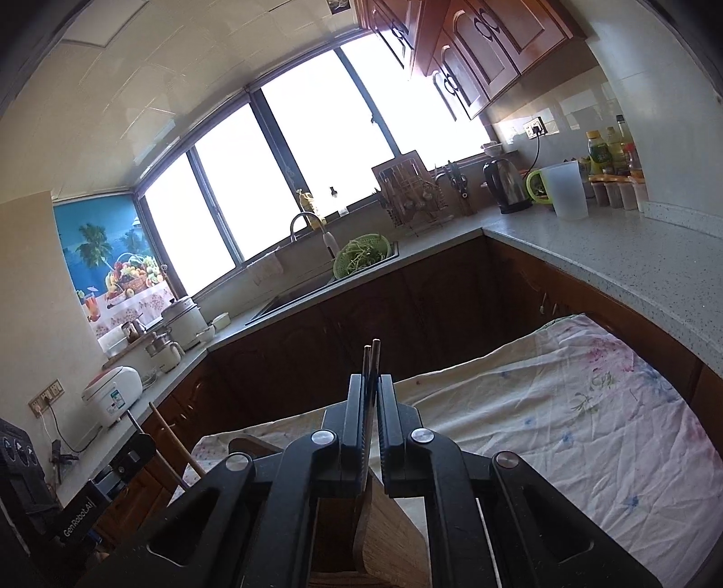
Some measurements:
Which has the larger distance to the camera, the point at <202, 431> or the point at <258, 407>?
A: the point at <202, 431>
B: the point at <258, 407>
B

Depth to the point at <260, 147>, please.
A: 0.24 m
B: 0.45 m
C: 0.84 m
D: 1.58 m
D

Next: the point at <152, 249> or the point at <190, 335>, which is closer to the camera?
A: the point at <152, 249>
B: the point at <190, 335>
B

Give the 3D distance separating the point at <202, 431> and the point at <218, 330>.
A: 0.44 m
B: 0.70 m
B

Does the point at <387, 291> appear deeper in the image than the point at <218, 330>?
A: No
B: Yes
A

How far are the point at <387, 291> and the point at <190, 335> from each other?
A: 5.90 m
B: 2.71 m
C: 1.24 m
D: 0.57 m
C

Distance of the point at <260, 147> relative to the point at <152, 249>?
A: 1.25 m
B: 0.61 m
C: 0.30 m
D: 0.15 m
A

